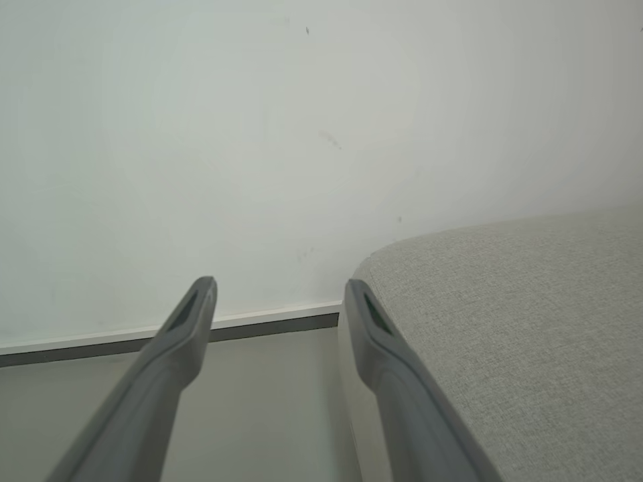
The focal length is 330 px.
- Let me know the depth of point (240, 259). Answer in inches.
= 26.0
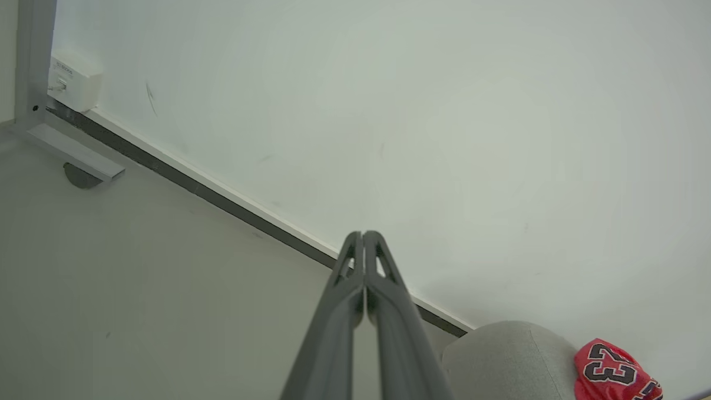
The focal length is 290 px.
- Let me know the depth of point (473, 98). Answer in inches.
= 22.5
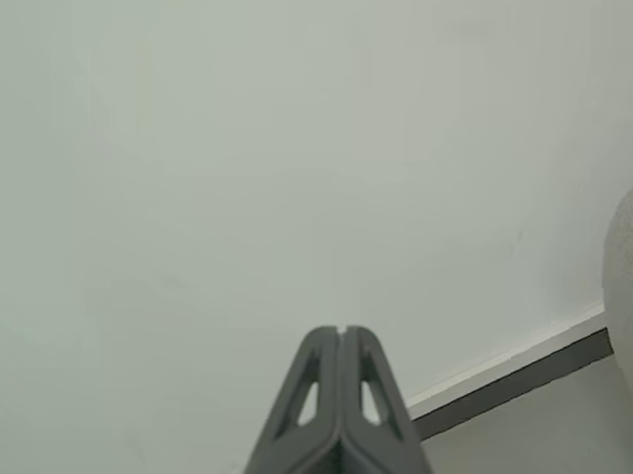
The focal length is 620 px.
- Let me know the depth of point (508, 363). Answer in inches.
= 28.6
